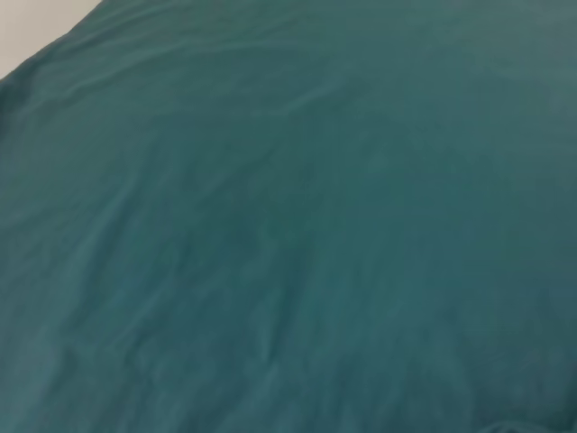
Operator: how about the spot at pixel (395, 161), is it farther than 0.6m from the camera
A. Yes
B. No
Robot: B.
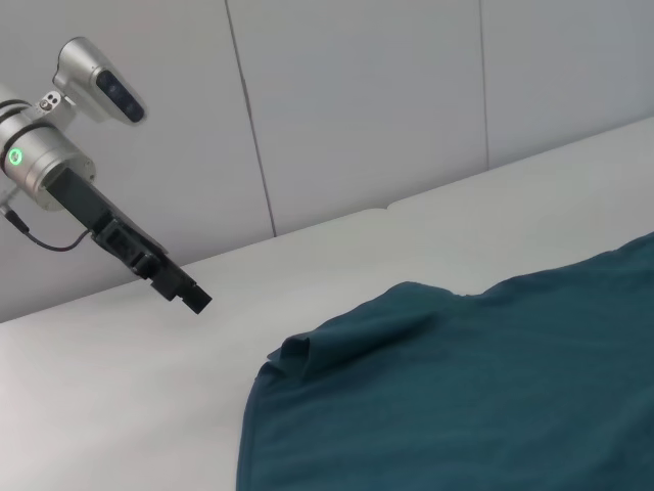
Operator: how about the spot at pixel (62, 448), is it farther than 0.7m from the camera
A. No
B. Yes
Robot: A.
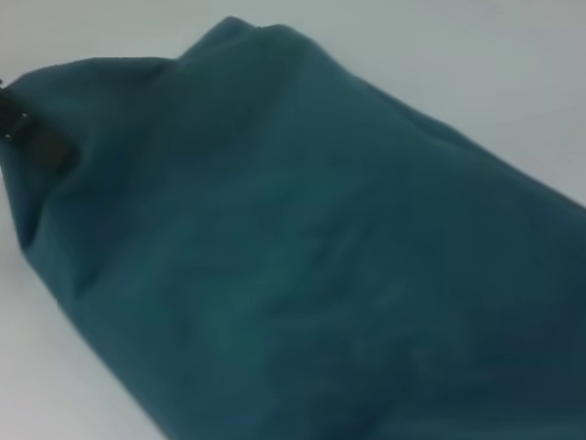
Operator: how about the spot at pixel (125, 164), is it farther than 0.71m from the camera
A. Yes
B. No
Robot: B.
